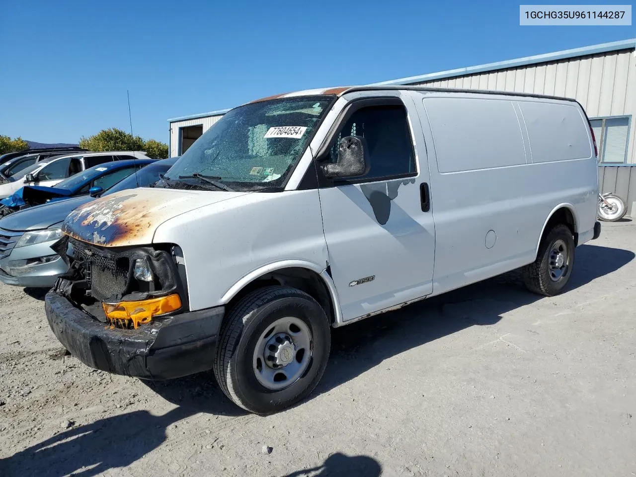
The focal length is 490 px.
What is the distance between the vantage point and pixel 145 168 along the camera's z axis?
6695mm

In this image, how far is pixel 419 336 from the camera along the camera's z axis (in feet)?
15.1

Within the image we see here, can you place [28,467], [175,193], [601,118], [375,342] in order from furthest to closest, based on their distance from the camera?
[601,118] > [375,342] > [175,193] > [28,467]

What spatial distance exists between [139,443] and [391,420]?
61.7 inches

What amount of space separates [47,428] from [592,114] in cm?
1250

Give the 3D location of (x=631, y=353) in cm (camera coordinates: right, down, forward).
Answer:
(261, 95, 411)

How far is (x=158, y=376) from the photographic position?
2.88m

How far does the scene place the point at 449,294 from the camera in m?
5.87

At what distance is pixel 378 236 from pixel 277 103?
134 cm

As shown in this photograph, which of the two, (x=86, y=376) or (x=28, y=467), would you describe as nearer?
(x=28, y=467)

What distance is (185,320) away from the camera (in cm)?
286

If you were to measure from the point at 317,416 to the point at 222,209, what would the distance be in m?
1.49

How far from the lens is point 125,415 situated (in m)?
3.31

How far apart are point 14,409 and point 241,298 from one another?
5.91 ft

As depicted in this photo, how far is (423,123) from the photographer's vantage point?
401cm

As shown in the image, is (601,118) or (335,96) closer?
(335,96)

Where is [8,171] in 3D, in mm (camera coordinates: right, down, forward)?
(-9123, -1986, 14555)

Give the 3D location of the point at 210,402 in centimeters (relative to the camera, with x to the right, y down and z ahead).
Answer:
(-75, 116, 347)

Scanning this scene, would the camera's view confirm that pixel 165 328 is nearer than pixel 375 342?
Yes

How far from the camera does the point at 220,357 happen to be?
307 cm

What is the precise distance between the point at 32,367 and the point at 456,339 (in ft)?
11.9

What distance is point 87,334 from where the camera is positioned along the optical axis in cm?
297

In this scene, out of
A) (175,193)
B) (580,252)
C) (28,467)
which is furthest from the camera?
(580,252)
